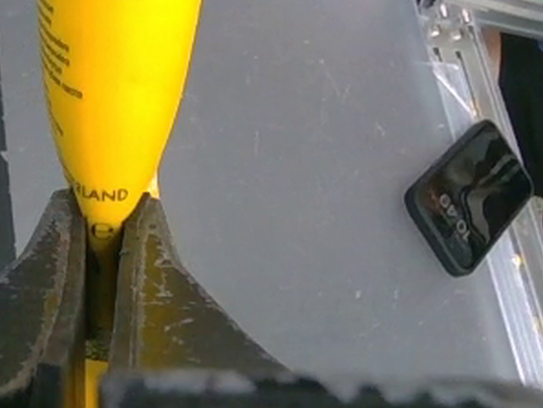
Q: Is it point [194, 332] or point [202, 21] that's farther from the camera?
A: point [202, 21]
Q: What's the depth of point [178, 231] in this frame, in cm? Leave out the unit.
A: 47.6
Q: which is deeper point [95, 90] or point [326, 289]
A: point [326, 289]
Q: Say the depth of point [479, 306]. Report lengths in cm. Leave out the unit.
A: 63.1
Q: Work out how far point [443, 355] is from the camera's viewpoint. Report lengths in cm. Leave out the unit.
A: 58.8
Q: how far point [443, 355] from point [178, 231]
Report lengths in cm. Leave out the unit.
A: 22.4
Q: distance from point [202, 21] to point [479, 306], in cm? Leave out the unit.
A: 29.9
